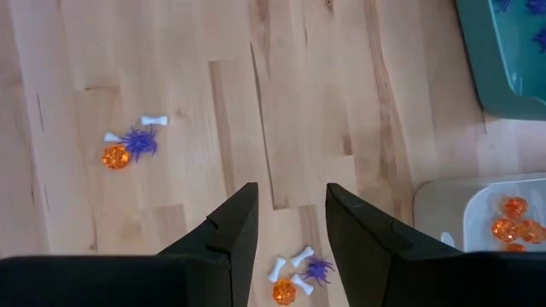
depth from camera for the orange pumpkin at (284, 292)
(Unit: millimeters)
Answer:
275
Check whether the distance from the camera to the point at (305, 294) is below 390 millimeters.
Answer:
yes
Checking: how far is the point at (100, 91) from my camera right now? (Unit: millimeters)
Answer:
265
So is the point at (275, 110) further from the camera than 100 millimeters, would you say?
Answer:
yes
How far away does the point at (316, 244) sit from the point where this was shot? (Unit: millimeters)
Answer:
280
